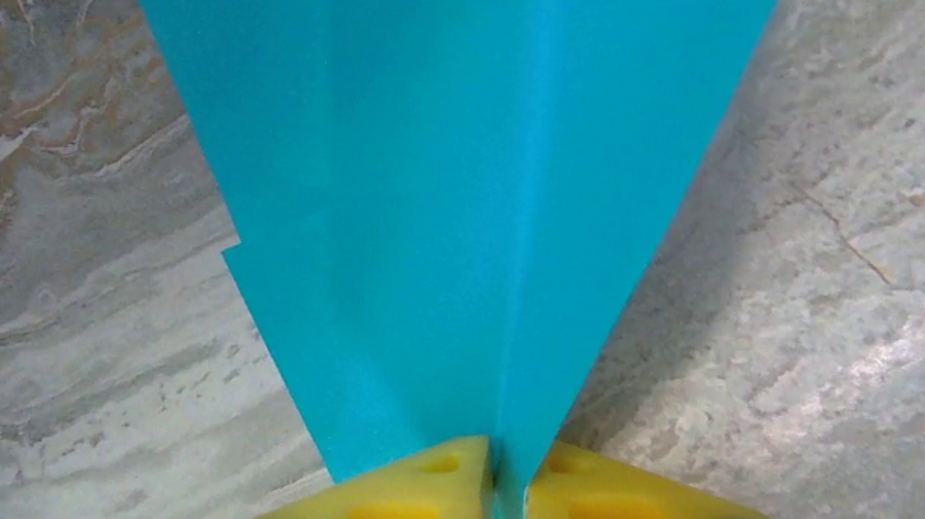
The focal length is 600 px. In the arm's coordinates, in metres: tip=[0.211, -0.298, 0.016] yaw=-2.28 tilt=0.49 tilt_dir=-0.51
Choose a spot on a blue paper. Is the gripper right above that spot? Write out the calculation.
Blue paper: pixel (457, 85)
Going straight down, the gripper lands at: (502, 463)
Gap right in the picture ≈ -0.005 m
Gap up in the picture ≈ 0.058 m
Picture right, in the arm's axes = (cos(yaw), sin(yaw)) = (cos(-2.28), sin(-2.28)) = (-0.651, -0.759)
Picture up, in the arm's axes = (-sin(yaw), cos(yaw)) = (0.759, -0.651)
Move = gap right · picture right + gap up · picture up = -0.005 · (-0.651, -0.759) + 0.058 · (0.759, -0.651) = (0.047, -0.034) m
New position = tip + move = (0.211, -0.298) + (0.047, -0.034) = (0.258, -0.332) m
Length of the move = √(0.047² + (-0.034)²) = 0.058 m
Lined up (within 0.02 m)? 0.058 ≥ 0.02, so no
